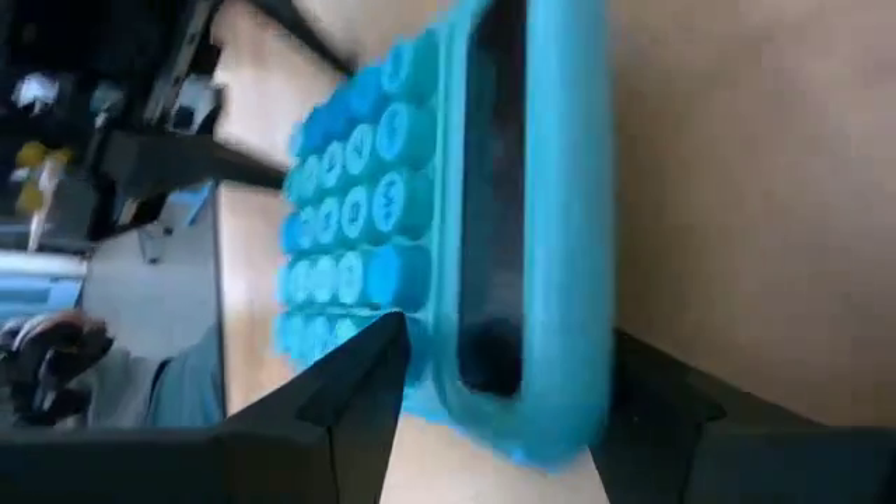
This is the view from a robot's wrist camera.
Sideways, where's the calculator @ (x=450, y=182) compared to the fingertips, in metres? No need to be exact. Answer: I'd say 0.01 m left.
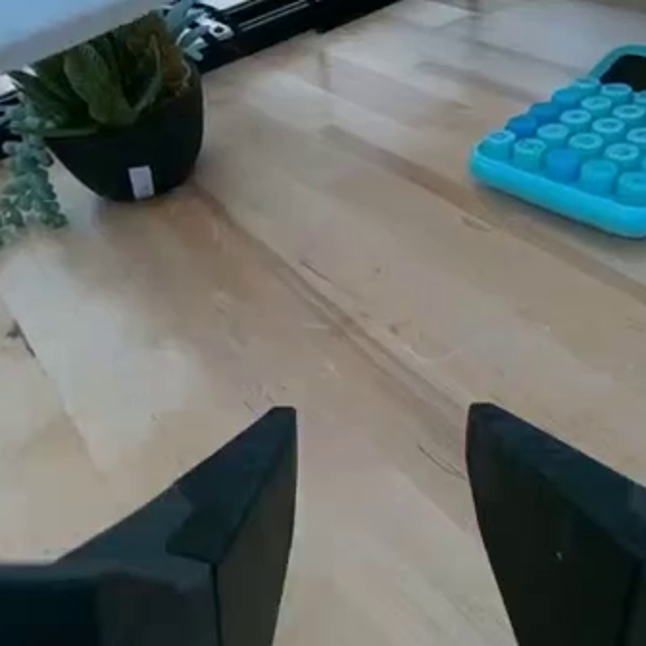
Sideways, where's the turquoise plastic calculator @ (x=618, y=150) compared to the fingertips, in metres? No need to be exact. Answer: I'd say 0.12 m right.
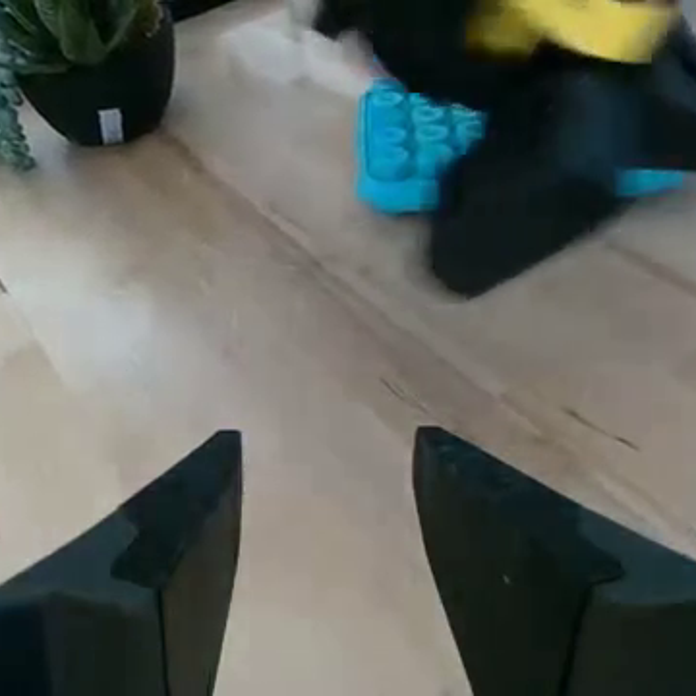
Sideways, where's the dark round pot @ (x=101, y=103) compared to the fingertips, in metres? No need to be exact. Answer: I'd say 0.11 m left.
